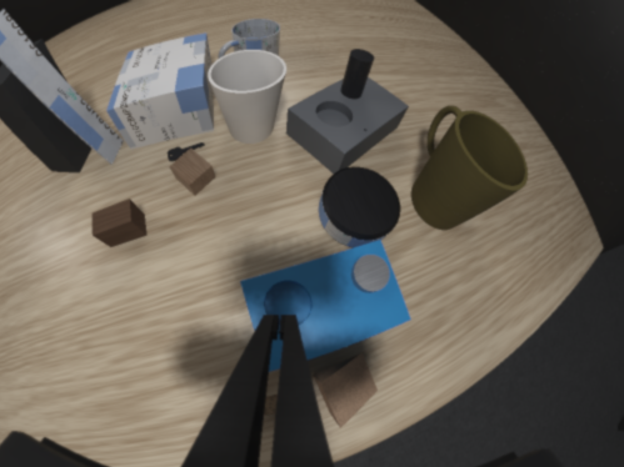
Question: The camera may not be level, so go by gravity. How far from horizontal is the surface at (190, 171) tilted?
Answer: Approximately 0 degrees

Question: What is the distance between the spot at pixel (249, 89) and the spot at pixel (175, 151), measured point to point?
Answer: Approximately 122 mm

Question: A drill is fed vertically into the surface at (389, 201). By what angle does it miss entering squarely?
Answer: Approximately 1 degree

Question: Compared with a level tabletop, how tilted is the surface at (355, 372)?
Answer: Approximately 42 degrees

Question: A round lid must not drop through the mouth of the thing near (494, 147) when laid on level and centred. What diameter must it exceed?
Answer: Approximately 85 mm

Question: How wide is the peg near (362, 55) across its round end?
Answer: Approximately 28 mm

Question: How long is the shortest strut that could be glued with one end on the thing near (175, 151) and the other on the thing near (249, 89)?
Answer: Approximately 35 mm

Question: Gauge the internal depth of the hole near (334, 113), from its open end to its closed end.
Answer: Approximately 15 mm

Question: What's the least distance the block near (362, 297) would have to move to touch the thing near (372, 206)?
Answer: Approximately 5 mm

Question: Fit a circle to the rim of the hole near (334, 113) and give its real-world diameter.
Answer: Approximately 44 mm

